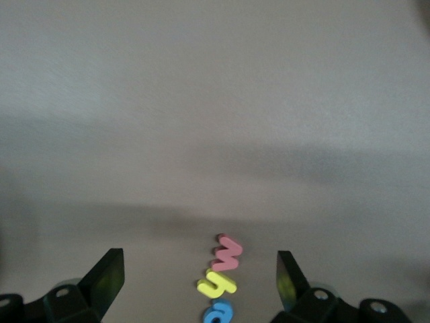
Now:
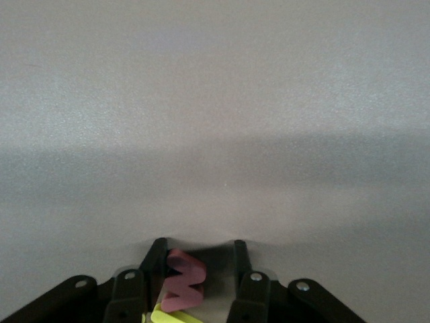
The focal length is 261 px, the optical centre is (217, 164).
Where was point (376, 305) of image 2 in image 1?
[335, 281]
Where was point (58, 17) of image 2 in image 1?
[181, 85]
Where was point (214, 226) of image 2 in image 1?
[253, 225]
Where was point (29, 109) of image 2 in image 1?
[151, 138]
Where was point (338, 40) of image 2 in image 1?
[342, 128]
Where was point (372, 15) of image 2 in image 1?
[362, 117]
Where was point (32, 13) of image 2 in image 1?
[166, 80]
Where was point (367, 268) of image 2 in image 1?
[334, 259]
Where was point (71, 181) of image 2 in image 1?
[170, 187]
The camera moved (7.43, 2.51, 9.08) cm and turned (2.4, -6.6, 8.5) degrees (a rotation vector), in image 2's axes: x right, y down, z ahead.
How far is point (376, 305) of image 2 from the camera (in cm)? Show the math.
Same point in image 1: (335, 281)
Lens distortion: small
Corrected for the turn = (335, 281) rotated by (-2.4, 6.6, -8.5) degrees = (395, 280)
Shift in y = 280 - 305 = -25 px
Pixels from centre = 280 - 164 = 116 px
Depth = (focal length * move down - pixels from centre * move ahead) / shift = (261 * 2.51 - 116 * 9.08) / (-25) = (655.11 - 1053.28) / (-25) = -398.17 / (-25) = 15.9 cm
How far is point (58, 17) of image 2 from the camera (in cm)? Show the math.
Same point in image 1: (181, 85)
Lens distortion: small
Corrected for the turn = (181, 85) rotated by (-2.4, 6.6, -8.5) degrees = (201, 101)
Shift in x = 201 - 58 = 143 px
Pixels from centre = 201 - 217 = -16 px
Depth = (focal length * move right - pixels from centre * move ahead) / shift = (261 * 7.43 - (-16) * 9.08) / 143 = (1939.23 - (-145.28)) / 143 = 2084.51 / 143 = 14.6 cm
